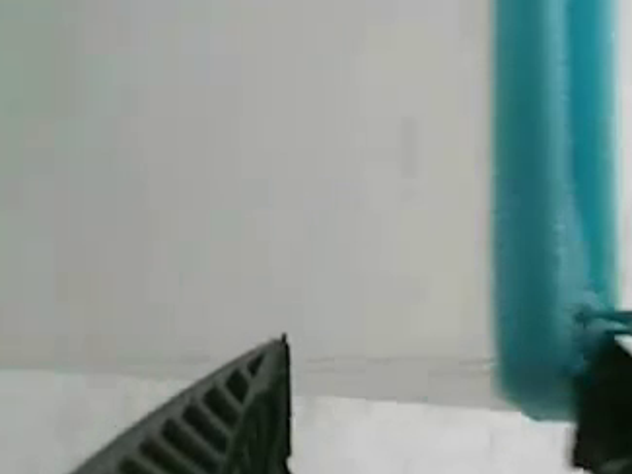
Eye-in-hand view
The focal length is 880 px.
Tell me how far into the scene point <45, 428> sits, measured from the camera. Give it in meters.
0.254 meters
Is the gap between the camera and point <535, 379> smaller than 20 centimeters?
yes
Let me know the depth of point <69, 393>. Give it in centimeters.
25.6 centimeters
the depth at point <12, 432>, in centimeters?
25.2 centimeters
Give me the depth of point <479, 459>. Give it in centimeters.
28.3 centimeters
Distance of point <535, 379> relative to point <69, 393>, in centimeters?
16.9 centimeters
